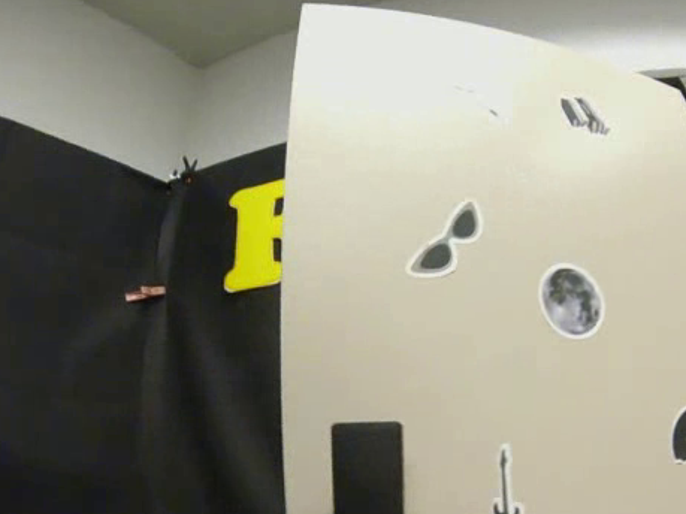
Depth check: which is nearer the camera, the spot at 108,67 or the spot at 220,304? The spot at 220,304 is closer.
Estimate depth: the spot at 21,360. 81.8 cm or so.
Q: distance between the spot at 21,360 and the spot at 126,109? That's roughly 125.3 cm.
